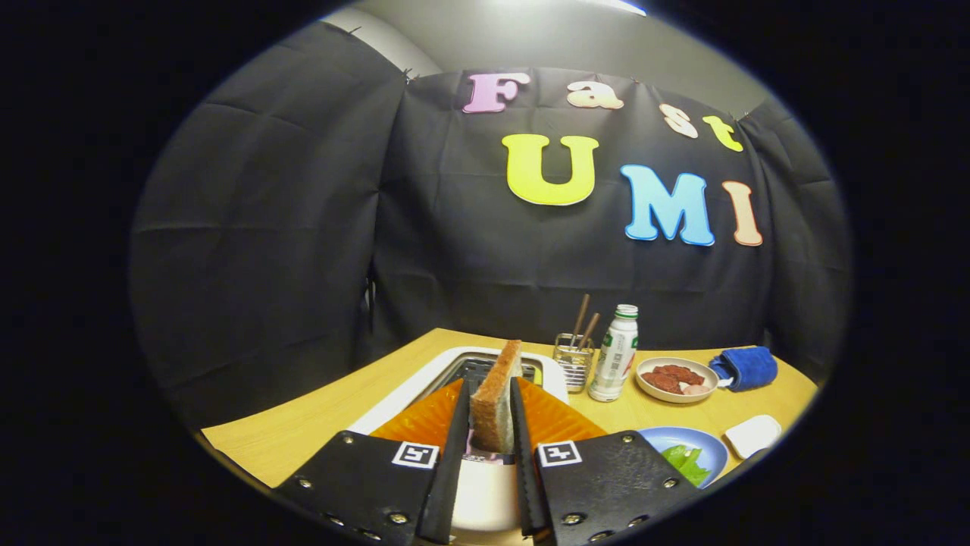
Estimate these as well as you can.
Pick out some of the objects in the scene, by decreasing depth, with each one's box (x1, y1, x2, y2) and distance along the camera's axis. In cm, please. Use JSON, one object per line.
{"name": "yellow letter", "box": [502, 134, 599, 206], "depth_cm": 72.8}
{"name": "red meat slice", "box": [641, 372, 683, 394], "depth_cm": 37.3}
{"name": "white bottle", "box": [588, 304, 638, 402], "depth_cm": 36.8}

